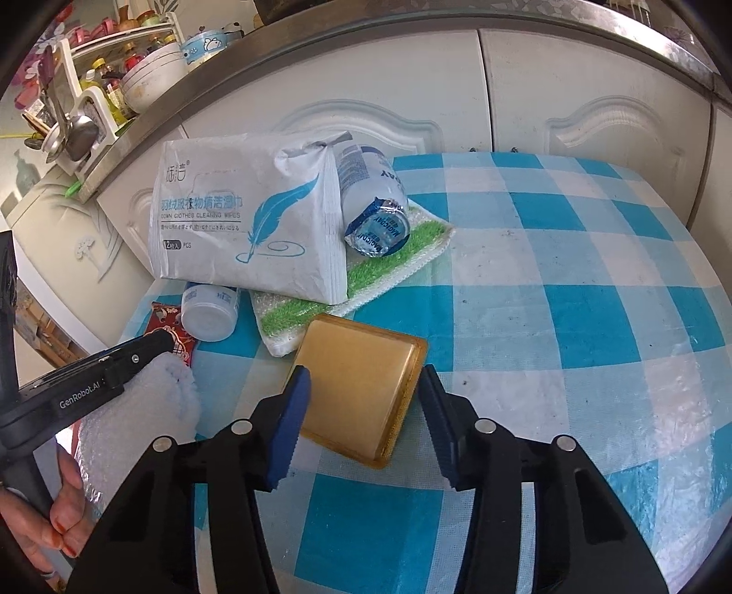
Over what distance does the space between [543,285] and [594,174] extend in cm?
20.9

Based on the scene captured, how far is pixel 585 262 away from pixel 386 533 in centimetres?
19.5

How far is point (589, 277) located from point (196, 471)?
21.7cm

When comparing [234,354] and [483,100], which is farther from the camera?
[483,100]

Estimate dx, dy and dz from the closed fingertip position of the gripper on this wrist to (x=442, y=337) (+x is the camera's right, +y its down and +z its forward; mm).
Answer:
(37, -18, 12)

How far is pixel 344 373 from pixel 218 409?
0.09 metres

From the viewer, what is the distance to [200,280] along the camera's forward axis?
151 mm

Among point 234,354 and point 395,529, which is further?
point 234,354

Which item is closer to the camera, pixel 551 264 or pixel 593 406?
pixel 593 406

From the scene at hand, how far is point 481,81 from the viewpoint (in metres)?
0.22

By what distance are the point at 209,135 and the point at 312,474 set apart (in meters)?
0.42

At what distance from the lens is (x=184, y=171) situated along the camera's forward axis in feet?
0.43

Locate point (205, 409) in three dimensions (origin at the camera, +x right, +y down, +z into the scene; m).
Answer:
(-0.099, 0.065, 0.142)

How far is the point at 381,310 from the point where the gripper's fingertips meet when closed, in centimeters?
4.6

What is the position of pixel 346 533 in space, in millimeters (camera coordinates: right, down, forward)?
(-9, 97, 88)

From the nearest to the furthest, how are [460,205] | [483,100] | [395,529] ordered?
[395,529] < [460,205] < [483,100]

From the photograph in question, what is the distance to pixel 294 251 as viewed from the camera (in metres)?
0.14

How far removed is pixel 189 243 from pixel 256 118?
24.9 cm

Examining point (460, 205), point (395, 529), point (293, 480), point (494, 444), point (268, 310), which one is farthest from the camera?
point (460, 205)

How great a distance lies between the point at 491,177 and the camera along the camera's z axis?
0.770 feet

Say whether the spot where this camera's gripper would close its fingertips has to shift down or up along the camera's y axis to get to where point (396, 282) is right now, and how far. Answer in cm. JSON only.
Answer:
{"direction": "up", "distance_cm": 4.8}

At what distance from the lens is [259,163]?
12.0 centimetres

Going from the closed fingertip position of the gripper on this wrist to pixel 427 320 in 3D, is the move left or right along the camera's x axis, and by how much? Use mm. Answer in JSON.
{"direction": "right", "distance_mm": 31}

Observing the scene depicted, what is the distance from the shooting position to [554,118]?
22.2cm

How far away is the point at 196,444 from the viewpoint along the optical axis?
6.7 centimetres

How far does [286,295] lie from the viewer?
0.483ft

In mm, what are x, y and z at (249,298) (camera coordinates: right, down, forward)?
(-88, -3, 195)
